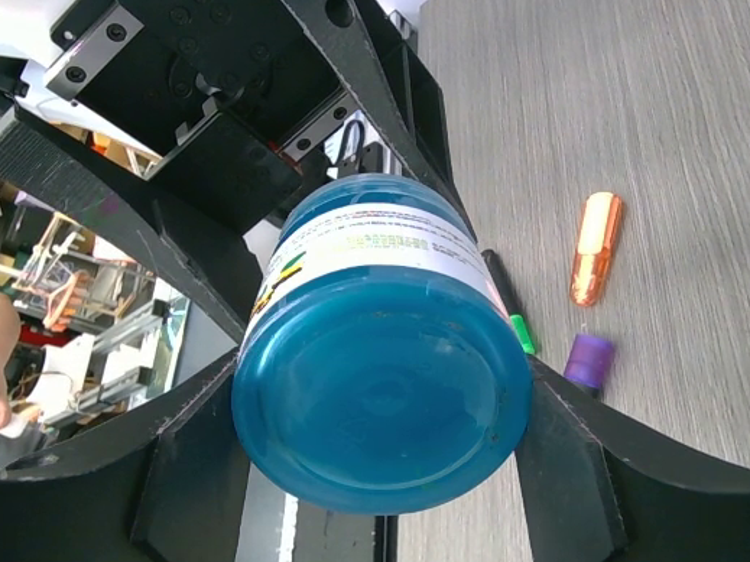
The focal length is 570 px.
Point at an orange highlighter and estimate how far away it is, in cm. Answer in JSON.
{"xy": [600, 223], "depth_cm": 40.5}
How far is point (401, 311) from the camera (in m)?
0.108
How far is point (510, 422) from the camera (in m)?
0.120
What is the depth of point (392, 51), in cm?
20.2
